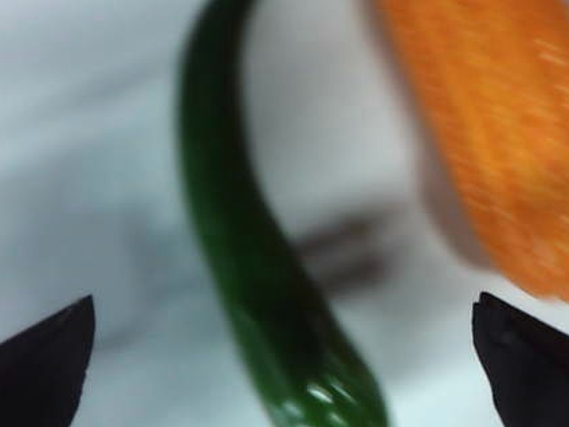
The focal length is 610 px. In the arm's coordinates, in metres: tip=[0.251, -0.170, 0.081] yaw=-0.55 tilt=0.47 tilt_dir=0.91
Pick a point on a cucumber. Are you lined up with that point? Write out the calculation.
Cucumber: pixel (262, 259)
Spot straight below the gripper: (280, 308)
Gap right in the image ≈ -0.005 m
Gap up in the image ≈ 0.012 m
Image right, in the arm's axes = (cos(yaw), sin(yaw)) = (cos(-0.55), sin(-0.55)) = (0.853, -0.523)
Image up, in the arm's axes = (-sin(yaw), cos(yaw)) = (0.523, 0.853)
Move = gap right × image right + gap up × image up = -0.005 × (0.853, -0.523) + 0.012 × (0.523, 0.853) = (0.002, 0.013) m
Goal = tip + move = (0.251, -0.170) + (0.002, 0.013) = (0.253, -0.157) m
Length of the move = √(0.002² + 0.013²) = 0.013 m
Lined up (within 0.02 m)? 0.013 < 0.02, so yes
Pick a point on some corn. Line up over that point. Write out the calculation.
Corn: pixel (510, 100)
Spot straight below the gripper: (280, 308)
Gap right in the image ≈ 0.058 m
Gap up in the image ≈ 0.052 m
Image right, in the arm's axes = (cos(yaw), sin(yaw)) = (cos(-0.55), sin(-0.55)) = (0.853, -0.523)
Image up, in the arm's axes = (-sin(yaw), cos(yaw)) = (0.523, 0.853)
Move = gap right × image right + gap up × image up = 0.058 × (0.853, -0.523) + 0.052 × (0.523, 0.853) = (0.077, 0.014) m
Goal = tip + move = (0.251, -0.170) + (0.077, 0.014) = (0.328, -0.156) m
Length of the move = √(0.077² + 0.014²) = 0.078 m
Already lined up (within 0.02 m)? 0.078 ≥ 0.02, so no
